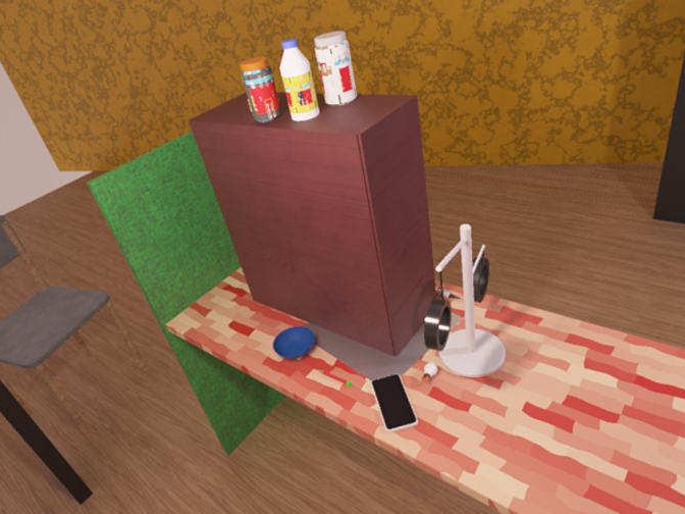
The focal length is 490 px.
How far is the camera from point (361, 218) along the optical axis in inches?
40.67

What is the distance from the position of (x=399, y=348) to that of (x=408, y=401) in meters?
0.158

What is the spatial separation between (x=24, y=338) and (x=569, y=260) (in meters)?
2.492

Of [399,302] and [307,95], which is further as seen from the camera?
[399,302]

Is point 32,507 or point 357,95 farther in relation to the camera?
point 32,507

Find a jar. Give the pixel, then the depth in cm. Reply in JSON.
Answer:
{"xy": [261, 89], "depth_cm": 104.3}

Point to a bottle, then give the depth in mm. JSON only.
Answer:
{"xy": [298, 83], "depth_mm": 1004}

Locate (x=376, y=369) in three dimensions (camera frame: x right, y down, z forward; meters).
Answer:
(0.084, 0.276, 1.212)

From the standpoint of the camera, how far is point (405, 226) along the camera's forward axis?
1.124 metres

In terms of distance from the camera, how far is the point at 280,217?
1.204 m

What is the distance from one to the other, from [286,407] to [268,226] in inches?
40.86

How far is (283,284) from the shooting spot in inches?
53.86

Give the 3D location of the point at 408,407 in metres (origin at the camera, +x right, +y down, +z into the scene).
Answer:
(0.145, 0.332, 1.094)

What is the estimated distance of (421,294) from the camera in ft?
4.156

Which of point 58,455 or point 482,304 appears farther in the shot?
point 58,455

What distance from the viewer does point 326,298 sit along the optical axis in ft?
4.191

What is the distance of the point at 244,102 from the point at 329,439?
1.261 meters

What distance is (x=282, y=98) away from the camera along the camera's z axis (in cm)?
122.1

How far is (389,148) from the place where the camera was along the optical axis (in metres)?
1.003
